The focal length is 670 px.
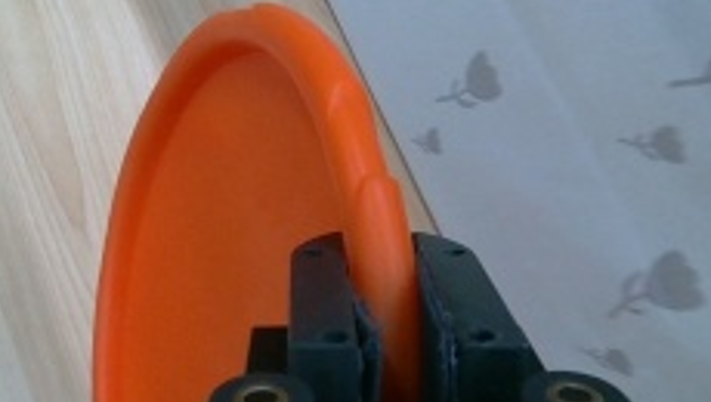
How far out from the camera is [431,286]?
9.0 cm

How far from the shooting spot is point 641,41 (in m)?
0.186

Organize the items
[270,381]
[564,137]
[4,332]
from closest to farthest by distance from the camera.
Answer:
[270,381], [564,137], [4,332]

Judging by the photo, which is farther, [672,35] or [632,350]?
[632,350]

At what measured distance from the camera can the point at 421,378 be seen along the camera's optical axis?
0.087 meters

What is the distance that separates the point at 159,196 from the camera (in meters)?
0.216

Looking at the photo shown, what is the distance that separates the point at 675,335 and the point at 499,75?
0.103 metres

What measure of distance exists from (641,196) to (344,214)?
0.137 metres

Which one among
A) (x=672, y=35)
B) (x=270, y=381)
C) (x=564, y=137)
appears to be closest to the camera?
(x=270, y=381)

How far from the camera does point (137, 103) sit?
0.296 m

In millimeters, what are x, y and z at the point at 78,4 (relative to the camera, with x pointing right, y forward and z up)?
(-125, 303, 89)

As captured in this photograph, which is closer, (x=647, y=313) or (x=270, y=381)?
(x=270, y=381)

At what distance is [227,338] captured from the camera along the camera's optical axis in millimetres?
184

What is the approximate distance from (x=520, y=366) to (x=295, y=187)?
0.315 feet

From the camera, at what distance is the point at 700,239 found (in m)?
0.190

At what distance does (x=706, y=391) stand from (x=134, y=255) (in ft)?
0.617

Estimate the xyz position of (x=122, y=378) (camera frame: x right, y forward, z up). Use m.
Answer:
(-0.081, 0.225, -0.061)

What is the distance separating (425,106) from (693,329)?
135 millimetres

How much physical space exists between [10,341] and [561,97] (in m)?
0.218

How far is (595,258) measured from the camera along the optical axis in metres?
0.228

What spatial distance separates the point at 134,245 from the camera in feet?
0.741

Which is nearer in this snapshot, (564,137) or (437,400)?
(437,400)

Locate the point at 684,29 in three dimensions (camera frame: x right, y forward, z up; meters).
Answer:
(0.082, 0.173, 0.042)
